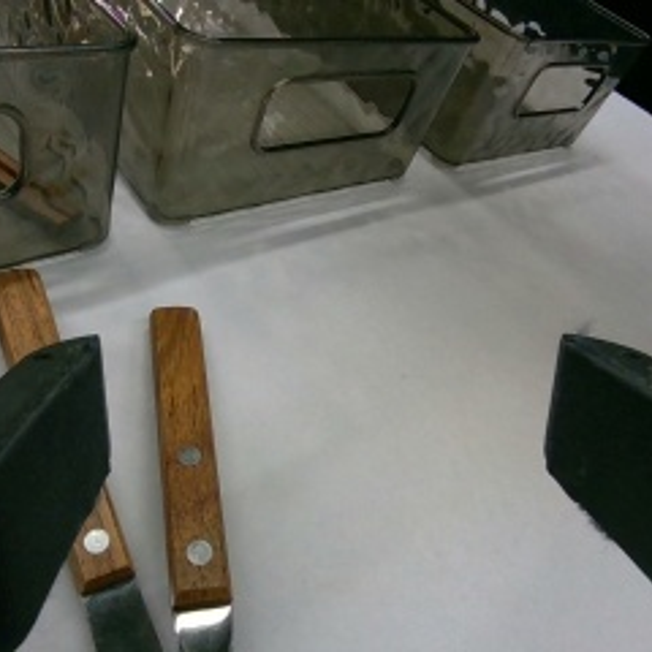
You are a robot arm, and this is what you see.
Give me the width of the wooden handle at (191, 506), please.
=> 0.013 m
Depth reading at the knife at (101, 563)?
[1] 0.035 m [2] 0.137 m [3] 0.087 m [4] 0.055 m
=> 2
